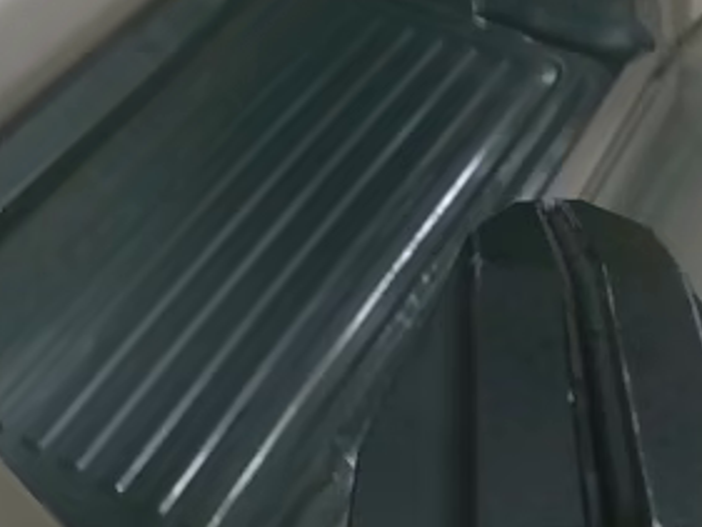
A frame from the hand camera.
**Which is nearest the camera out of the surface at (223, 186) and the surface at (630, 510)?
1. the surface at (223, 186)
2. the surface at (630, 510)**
2

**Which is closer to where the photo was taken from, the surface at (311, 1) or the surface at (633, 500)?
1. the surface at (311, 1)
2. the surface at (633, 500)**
2

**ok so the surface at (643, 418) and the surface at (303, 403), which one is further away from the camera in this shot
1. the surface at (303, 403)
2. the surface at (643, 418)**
1

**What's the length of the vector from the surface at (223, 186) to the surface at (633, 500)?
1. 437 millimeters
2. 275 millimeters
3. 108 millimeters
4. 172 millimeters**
2

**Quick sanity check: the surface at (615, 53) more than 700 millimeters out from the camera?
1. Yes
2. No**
2

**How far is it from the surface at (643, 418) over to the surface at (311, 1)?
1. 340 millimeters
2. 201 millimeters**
1

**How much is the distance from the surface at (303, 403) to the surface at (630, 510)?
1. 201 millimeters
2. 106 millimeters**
1

